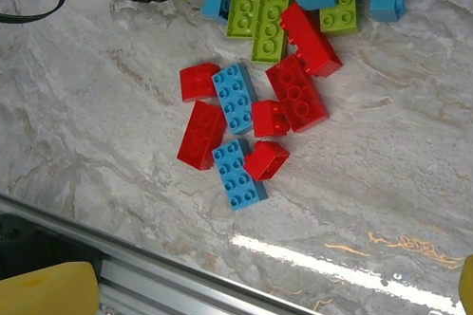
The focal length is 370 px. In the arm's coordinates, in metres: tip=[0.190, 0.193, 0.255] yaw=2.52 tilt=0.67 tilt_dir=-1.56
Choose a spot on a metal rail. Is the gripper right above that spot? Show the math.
Metal rail: pixel (255, 297)
Spot straight below the gripper: (399, 197)
Error right in the picture ≈ -0.141 m
Error up in the picture ≈ -0.101 m
Picture right, in the arm's axes = (cos(yaw), sin(yaw)) = (cos(2.52), sin(2.52)) = (-0.813, 0.582)
Picture up, in the arm's axes = (-sin(yaw), cos(yaw)) = (-0.582, -0.813)
Move = error right × picture right + error up × picture up = -0.141 × (-0.813, 0.582) + (-0.101) × (-0.582, -0.813) = (0.173, 0.000) m
Target = tip + move = (0.190, 0.193) + (0.173, 0.000) = (0.363, 0.193) m
Length of the move = √(0.173² + 0.000²) = 0.173 m
Lined up (within 0.02 m)? 0.173 ≥ 0.02, so no
